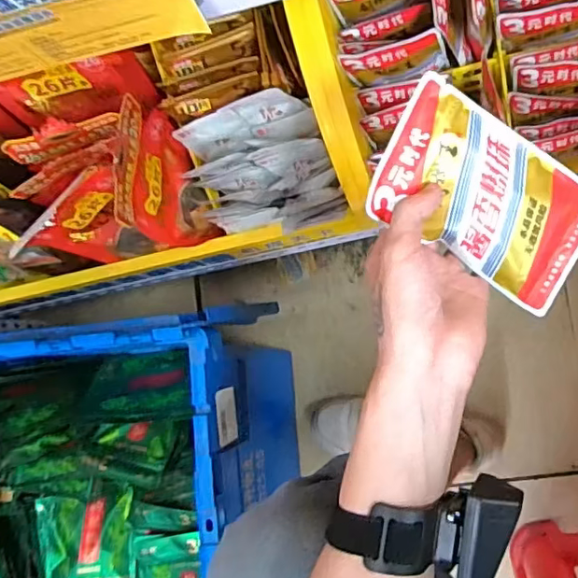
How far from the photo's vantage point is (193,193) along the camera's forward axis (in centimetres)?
65.6

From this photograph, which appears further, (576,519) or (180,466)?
(576,519)

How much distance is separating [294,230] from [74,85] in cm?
24.8

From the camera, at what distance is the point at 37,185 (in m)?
0.606

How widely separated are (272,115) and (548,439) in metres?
0.611

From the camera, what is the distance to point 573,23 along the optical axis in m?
0.455

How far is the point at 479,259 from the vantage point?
1.163 ft

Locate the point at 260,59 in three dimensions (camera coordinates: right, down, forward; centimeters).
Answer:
(-1.8, -22.1, 56.1)

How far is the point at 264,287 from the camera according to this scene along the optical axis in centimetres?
95.7

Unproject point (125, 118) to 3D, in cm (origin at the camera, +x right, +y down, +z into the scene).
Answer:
(-13.8, -15.5, 56.1)

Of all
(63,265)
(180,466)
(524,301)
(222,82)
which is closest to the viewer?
(524,301)

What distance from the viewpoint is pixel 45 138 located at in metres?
0.594

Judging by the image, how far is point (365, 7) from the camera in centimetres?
53.2

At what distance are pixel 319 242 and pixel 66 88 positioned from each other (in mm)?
299

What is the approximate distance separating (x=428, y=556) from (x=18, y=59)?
314mm

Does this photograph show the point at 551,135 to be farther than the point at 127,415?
No

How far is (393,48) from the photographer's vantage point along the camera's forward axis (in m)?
0.502

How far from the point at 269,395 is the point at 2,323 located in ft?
1.457

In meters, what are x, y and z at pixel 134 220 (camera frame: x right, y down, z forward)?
(-0.134, -0.062, 0.571)

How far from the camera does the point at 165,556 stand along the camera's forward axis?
0.654 meters

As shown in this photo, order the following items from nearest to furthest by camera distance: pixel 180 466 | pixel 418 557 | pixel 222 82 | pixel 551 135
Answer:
pixel 418 557
pixel 551 135
pixel 222 82
pixel 180 466

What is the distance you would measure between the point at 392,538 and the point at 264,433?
48.0cm

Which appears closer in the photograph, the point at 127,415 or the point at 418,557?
the point at 418,557
